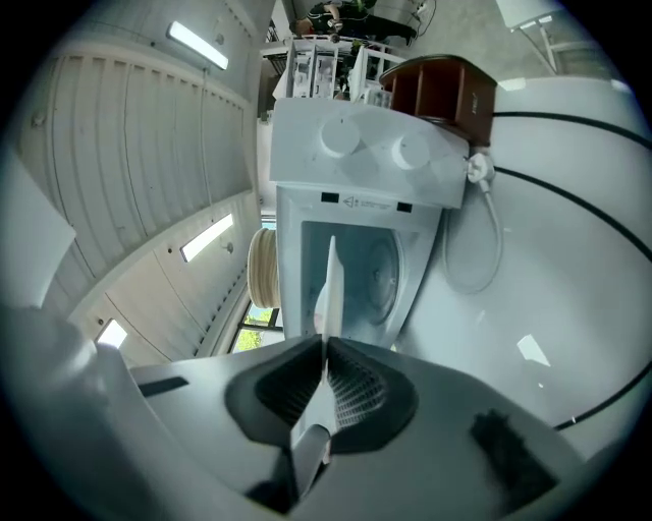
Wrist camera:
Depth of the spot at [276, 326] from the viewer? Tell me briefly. Approximately 2644 mm.
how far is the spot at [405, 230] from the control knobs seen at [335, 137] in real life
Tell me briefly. About 156 mm apart.
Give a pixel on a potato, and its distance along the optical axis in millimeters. The camera can't see the potato from here.
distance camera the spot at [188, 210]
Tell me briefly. 1577 mm, roughly.
